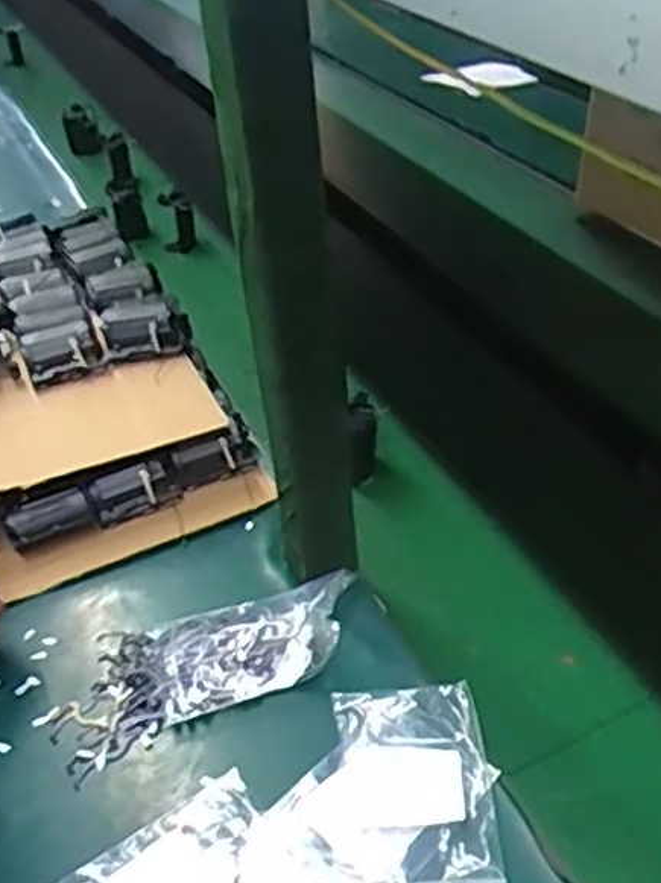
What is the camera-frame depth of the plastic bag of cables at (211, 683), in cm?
62.7
